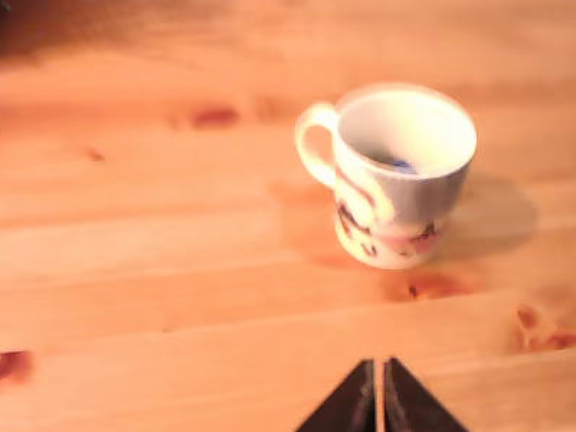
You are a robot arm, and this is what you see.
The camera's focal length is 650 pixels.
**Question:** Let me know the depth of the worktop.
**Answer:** Around 37.1 cm.

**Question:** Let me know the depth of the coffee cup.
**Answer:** Around 34.4 cm.

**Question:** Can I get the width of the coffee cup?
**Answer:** Around 8.8 cm.

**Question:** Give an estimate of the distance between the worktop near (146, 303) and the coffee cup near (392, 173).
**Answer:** Around 15.8 cm.

